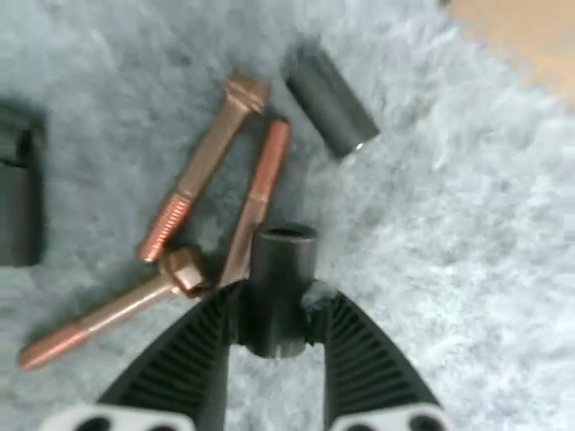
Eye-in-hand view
The range offset of pixel 377,34 beyond the short dark cylindrical sleeve at 280,264 is 5 centimetres.
The range offset of pixel 482,393 beyond pixel 409,399 is 8 centimetres.
The range offset of pixel 212,201 beyond pixel 193,342 is 6 centimetres.
The range from the camera to pixel 211,210 is 15 centimetres.
Seen from the camera, pixel 69,271 lies at a depth of 15 centimetres.
The segment joining the short dark cylindrical sleeve at 280,264 and pixel 377,34 has a length of 10 centimetres.
Pixel 69,271 and pixel 409,399 sit about 13 centimetres from each other.
Pixel 211,210 lies at a distance from pixel 482,393 of about 13 centimetres.
